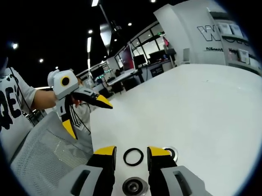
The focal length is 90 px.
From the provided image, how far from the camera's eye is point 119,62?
4.602 metres

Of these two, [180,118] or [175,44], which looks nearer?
[180,118]

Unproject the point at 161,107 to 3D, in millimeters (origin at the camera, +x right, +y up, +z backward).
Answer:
(107, -14, -300)

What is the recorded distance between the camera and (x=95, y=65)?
4348 millimetres

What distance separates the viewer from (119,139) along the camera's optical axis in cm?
23.8

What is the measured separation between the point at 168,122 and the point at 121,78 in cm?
52.8

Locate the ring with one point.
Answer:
(125, 157)

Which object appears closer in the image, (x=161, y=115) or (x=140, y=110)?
(x=161, y=115)

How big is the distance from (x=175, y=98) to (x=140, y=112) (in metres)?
0.150

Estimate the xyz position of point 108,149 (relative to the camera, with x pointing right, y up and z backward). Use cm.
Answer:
(-3.0, -5.8, -9.5)

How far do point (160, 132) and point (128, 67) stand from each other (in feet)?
2.365

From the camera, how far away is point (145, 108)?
0.336 meters

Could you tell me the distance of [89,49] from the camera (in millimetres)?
2584

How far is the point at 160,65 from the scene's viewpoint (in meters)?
1.963

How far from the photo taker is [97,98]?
0.711ft

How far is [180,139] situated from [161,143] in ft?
0.149

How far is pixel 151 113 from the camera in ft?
0.961

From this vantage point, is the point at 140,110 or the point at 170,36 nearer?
the point at 140,110
